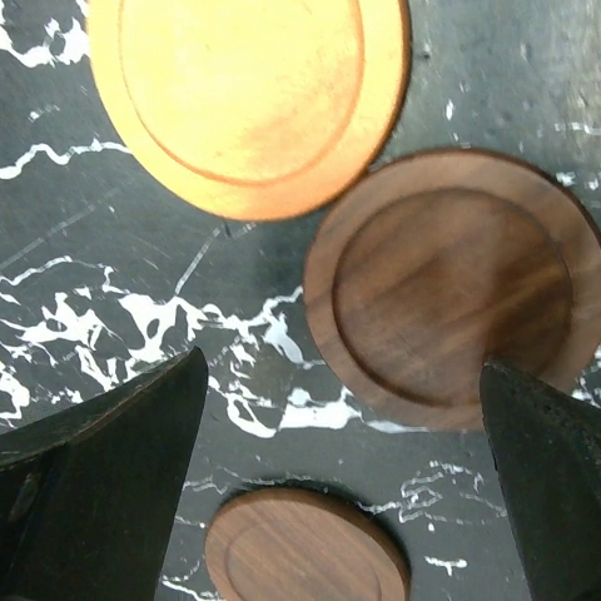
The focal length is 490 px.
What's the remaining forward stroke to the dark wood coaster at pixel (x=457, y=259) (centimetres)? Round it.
~2 centimetres.
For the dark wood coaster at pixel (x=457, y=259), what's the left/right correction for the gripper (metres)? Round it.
Right by 0.03 metres.
